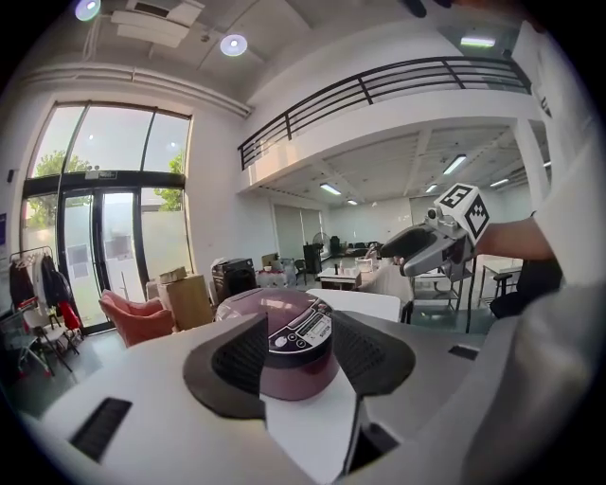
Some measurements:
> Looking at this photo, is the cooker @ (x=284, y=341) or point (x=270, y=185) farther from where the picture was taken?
Point (x=270, y=185).
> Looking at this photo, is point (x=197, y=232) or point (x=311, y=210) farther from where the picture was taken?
Point (x=311, y=210).
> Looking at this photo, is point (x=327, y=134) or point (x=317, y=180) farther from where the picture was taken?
Point (x=317, y=180).
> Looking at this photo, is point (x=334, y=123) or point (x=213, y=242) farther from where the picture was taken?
Point (x=213, y=242).
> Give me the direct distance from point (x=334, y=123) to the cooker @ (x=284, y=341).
257 cm.
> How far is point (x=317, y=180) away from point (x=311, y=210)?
235 cm.
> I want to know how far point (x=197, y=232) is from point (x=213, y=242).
40 cm.
